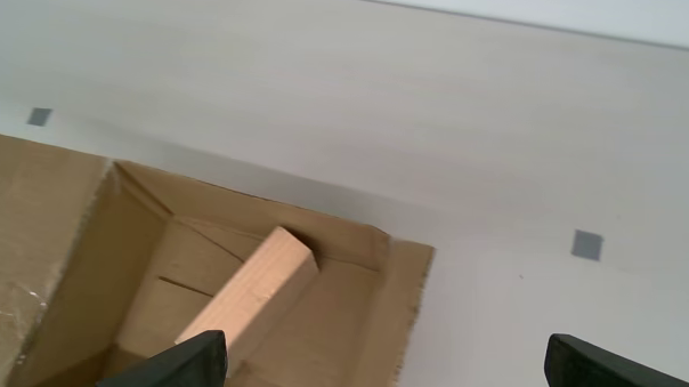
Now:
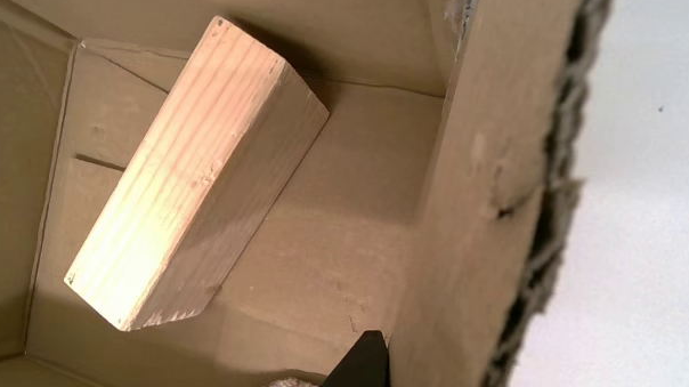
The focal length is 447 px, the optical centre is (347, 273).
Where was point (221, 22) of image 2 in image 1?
[281, 229]
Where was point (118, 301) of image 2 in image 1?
hidden
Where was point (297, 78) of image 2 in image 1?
[312, 257]
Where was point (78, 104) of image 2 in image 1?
[166, 249]
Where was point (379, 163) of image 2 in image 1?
[343, 300]
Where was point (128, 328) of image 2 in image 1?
hidden
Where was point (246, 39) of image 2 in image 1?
[292, 238]
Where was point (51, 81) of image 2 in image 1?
[155, 235]
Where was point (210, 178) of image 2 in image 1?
[268, 298]
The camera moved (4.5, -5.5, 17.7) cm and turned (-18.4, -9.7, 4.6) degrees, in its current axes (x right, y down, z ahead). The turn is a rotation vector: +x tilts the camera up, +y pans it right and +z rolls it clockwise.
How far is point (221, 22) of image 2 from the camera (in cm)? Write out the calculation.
Match in image 1: (281, 229)
Lens distortion: small
Without the rotation = (281, 229) rotated by (18.4, 9.7, -4.6) degrees = (346, 78)
Parallax in x = 346 − 221 = 125 px
Pixels from centre = 346 − 347 = -1 px
Depth = (focal length × move right − pixels from centre × move ahead) ÷ parallax = (447 × 4.5 − (-1) × 17.7) ÷ 125 = (2011.5 − (-17.7)) ÷ 125 = 2029.2 ÷ 125 = 16.2 cm
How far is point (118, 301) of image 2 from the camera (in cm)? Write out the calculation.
Match in image 1: hidden, so can't triangulate
Depth by eye ≈ 17.7 cm
